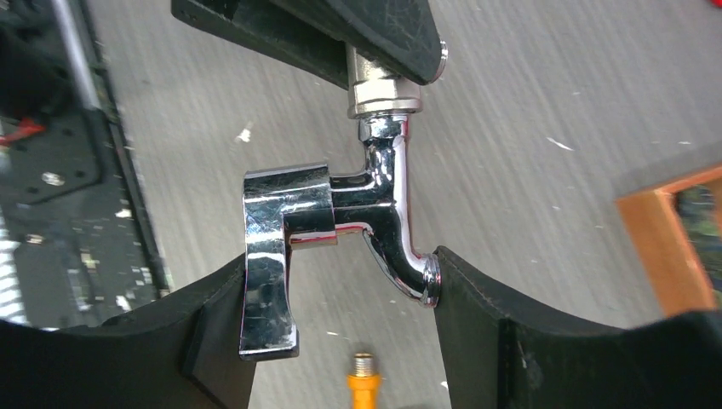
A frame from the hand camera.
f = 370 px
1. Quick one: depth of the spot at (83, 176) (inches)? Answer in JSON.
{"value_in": 12.3}
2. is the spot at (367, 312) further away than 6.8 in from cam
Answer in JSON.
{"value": true}
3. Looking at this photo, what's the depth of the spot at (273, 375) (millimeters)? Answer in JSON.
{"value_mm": 302}
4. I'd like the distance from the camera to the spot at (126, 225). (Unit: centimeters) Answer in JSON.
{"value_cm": 31.5}
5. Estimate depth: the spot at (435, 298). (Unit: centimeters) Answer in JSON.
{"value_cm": 12.8}
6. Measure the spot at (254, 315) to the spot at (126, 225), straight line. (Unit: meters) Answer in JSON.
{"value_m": 0.271}
